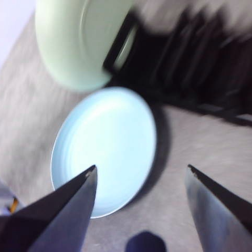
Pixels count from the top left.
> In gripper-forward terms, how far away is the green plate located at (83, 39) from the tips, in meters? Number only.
0.189
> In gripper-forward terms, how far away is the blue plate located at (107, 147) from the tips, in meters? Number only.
0.225
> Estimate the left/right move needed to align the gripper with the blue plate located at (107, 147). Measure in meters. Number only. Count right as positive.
-0.055
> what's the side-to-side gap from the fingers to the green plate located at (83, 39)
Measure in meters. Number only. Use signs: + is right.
-0.071
